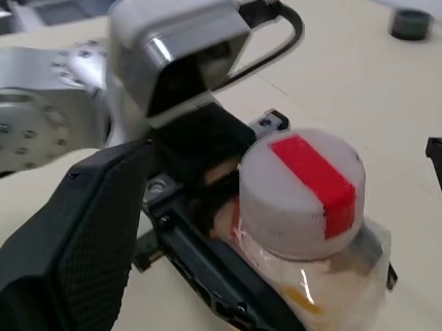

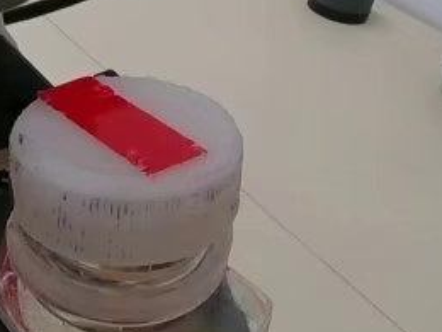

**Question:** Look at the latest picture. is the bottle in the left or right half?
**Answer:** Left.

